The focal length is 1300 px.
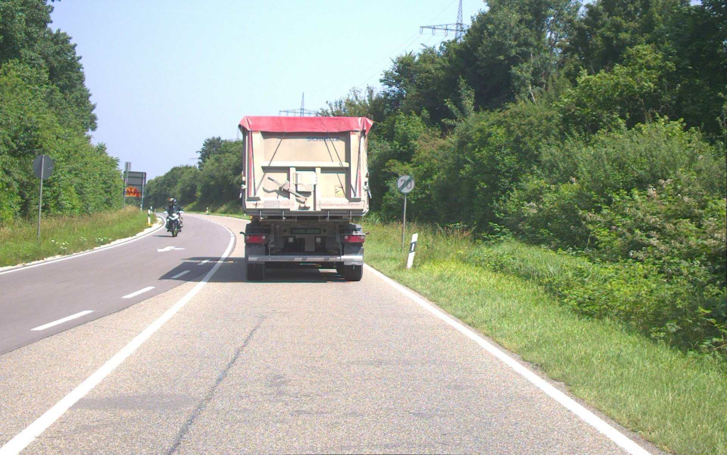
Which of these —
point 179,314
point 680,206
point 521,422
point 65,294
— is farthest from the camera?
point 680,206

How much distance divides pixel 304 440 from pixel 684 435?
258cm

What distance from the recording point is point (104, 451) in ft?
27.1

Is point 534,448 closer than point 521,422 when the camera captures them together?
Yes

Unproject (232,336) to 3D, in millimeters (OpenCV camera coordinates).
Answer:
(-1543, 1351, 15536)

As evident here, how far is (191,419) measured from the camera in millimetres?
9615

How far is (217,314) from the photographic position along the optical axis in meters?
18.9

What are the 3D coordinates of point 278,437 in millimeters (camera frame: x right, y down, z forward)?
(-559, 1448, 8807)

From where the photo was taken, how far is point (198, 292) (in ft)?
78.1

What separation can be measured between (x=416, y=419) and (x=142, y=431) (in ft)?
6.56

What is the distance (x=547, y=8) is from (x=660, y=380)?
66.5 m

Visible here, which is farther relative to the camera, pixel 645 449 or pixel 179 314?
pixel 179 314

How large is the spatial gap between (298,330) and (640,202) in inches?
646

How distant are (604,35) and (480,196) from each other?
57.3 ft

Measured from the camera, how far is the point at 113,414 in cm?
976

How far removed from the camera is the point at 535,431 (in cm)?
919

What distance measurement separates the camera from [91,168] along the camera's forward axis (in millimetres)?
67057

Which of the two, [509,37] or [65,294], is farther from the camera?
[509,37]

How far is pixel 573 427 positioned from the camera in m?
9.29

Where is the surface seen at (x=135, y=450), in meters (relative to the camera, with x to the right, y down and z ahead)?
(-1.46, 1.46, 8.38)

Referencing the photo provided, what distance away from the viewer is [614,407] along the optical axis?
10272 millimetres

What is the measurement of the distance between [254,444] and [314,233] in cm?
1767

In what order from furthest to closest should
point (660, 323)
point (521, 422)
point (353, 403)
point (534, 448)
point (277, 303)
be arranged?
point (277, 303)
point (660, 323)
point (353, 403)
point (521, 422)
point (534, 448)
